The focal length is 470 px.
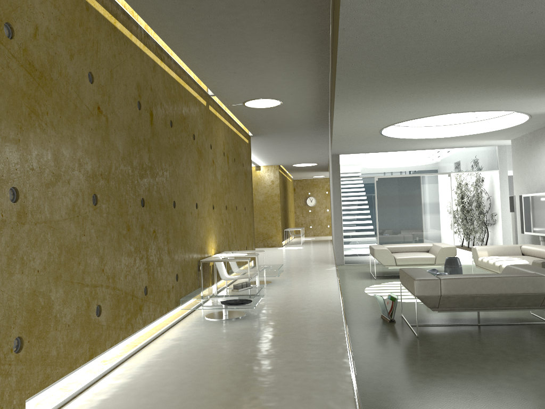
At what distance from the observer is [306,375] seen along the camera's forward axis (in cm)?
369

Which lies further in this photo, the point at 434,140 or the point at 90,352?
the point at 434,140

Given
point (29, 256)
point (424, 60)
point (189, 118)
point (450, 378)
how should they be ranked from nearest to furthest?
point (29, 256)
point (450, 378)
point (424, 60)
point (189, 118)

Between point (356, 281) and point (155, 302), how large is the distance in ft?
14.7

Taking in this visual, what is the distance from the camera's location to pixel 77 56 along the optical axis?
3674 mm

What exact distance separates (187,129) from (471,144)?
7099mm

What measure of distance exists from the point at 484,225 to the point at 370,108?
669 centimetres

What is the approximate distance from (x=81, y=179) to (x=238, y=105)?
528 centimetres

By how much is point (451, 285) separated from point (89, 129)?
3597mm

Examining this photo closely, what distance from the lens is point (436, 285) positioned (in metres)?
4.63

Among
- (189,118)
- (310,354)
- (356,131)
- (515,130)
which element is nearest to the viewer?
(310,354)

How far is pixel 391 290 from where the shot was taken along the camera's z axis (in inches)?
294

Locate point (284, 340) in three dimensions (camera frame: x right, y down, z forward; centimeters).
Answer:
(12, 137, 475)

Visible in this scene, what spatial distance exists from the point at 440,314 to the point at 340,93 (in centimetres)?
290

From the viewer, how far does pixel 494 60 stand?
184 inches

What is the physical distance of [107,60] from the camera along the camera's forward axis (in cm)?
417

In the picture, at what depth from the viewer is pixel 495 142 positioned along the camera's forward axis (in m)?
10.6

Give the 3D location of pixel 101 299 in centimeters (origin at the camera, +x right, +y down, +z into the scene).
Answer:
(-140, 78, 388)

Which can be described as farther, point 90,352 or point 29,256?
point 90,352

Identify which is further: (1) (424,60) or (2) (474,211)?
(2) (474,211)

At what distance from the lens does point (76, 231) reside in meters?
3.54

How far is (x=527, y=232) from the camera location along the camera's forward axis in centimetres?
914

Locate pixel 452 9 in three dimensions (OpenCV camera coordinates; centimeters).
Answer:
(130, -142, 343)
